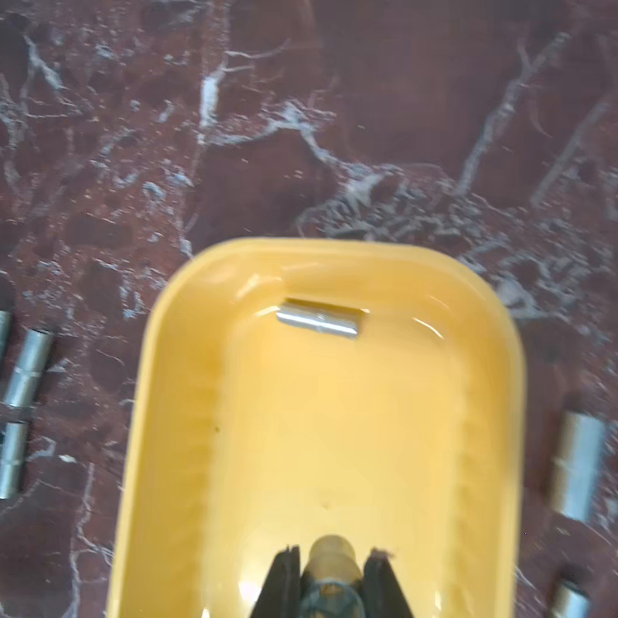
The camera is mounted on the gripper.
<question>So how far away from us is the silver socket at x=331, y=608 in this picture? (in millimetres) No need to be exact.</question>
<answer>Depth: 79 mm.</answer>
